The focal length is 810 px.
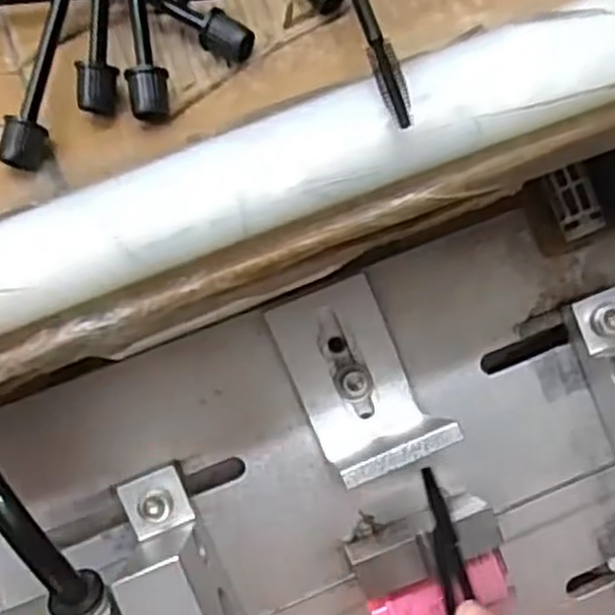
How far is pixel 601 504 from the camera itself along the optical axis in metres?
0.29

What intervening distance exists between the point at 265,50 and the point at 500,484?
163 millimetres

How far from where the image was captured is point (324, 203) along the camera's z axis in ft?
0.67

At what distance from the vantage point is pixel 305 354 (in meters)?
0.28

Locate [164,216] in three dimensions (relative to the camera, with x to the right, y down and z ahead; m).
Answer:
(-0.034, -0.021, 0.201)

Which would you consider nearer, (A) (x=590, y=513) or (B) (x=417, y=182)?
(B) (x=417, y=182)

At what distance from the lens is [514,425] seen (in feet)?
0.94

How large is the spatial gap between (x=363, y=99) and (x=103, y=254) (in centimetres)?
7.3

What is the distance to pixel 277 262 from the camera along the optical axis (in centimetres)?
21.1

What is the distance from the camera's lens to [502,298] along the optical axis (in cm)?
29.2

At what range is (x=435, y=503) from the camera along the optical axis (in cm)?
24.9

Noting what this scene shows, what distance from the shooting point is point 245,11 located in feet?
0.77

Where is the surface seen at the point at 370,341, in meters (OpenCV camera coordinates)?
(0.022, 0.012, 0.283)

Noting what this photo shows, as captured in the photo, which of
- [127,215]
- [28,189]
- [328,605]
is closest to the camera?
[127,215]

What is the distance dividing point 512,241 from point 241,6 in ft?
0.40

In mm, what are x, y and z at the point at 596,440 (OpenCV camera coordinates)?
(106, 49, 288)

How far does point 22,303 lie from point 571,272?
0.19 metres

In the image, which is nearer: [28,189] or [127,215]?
[127,215]

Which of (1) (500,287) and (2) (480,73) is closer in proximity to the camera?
(2) (480,73)

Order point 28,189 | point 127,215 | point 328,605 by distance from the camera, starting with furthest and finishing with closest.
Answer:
point 328,605, point 28,189, point 127,215

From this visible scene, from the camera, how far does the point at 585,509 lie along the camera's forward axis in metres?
0.28

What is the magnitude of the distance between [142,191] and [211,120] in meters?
0.03
